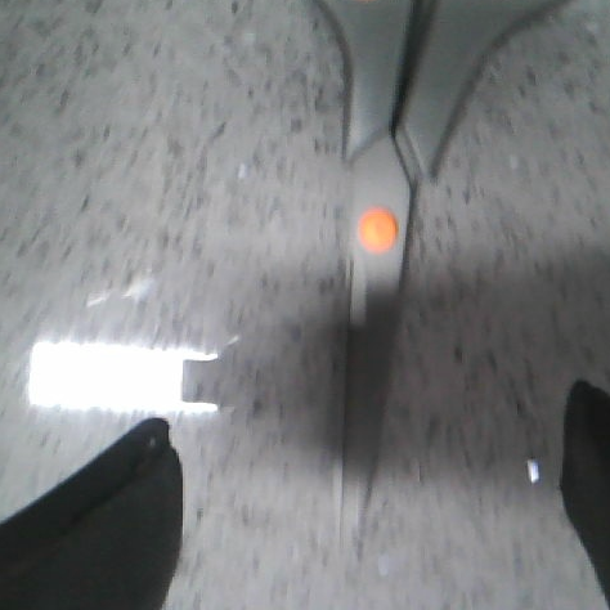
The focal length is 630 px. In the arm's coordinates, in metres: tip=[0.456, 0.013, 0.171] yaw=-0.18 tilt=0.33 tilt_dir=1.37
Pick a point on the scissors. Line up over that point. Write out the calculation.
Scissors: at (415, 46)
Going straight down, the gripper lands at: (377, 401)
Gap right in the image ≈ 0.011 m
Gap up in the image ≈ 0.090 m
Image right, in the arm's axes = (cos(yaw), sin(yaw)) = (cos(-0.18), sin(-0.18)) = (0.984, -0.179)
Image up, in the arm's axes = (-sin(yaw), cos(yaw)) = (0.179, 0.984)
Move = gap right × image right + gap up × image up = 0.011 × (0.984, -0.179) + 0.090 × (0.179, 0.984) = (0.027, 0.087) m
Goal = tip + move = (0.456, 0.013) + (0.027, 0.087) = (0.483, 0.100) m
Distance to move = √(0.027² + 0.087²) = 0.091 m
Lined up before moving (within 0.02 m)? 0.091 ≥ 0.02, so no
